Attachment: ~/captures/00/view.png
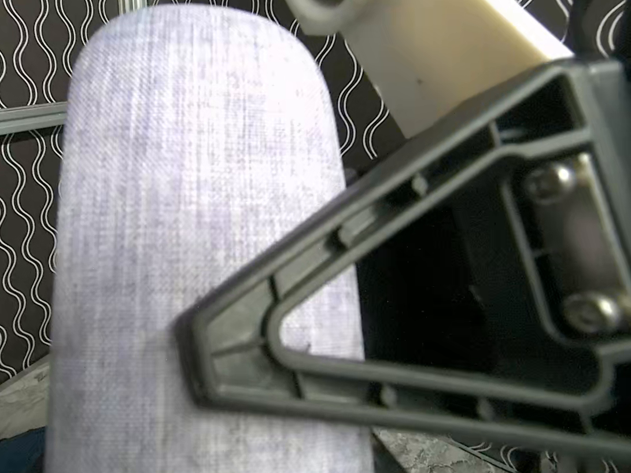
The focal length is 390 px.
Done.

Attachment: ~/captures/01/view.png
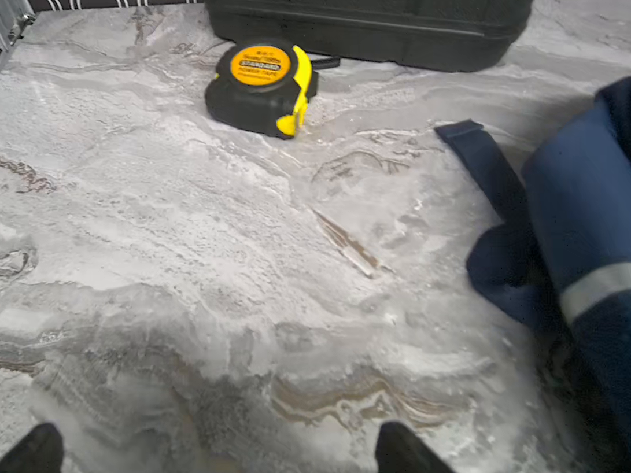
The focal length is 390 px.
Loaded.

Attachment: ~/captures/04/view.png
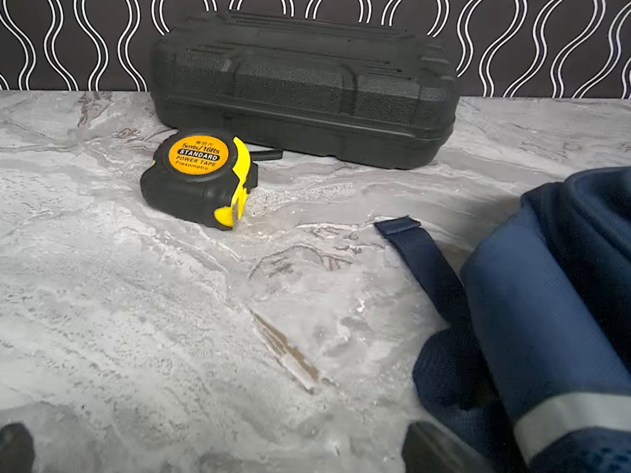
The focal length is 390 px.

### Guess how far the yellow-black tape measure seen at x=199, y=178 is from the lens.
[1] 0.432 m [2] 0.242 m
2

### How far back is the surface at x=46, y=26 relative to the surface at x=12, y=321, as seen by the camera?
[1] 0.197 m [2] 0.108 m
1

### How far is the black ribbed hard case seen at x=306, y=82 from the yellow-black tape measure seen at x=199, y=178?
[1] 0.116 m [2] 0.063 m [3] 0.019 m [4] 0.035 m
1

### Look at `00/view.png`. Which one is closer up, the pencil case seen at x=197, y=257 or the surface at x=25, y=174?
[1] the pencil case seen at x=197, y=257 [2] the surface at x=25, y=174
1

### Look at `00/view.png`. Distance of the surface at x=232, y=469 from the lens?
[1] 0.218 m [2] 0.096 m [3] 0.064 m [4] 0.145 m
3

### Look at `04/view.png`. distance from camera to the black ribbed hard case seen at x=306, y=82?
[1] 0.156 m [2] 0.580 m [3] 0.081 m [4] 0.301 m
4

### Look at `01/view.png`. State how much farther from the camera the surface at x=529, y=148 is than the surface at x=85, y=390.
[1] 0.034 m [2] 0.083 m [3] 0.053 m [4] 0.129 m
4

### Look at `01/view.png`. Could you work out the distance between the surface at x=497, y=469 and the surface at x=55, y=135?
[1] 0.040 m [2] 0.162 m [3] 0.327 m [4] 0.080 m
3

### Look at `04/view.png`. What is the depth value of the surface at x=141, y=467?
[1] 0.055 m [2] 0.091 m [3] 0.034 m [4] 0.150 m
4

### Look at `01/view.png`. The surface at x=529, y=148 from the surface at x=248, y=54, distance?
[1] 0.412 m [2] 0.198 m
2

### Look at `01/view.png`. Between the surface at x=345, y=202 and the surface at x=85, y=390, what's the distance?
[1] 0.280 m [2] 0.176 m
2

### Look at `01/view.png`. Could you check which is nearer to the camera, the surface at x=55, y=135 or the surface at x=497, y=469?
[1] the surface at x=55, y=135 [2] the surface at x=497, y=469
2

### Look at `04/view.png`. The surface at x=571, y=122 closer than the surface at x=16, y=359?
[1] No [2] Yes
1

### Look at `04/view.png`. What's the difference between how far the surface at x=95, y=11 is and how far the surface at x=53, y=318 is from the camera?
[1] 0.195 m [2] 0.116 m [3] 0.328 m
1

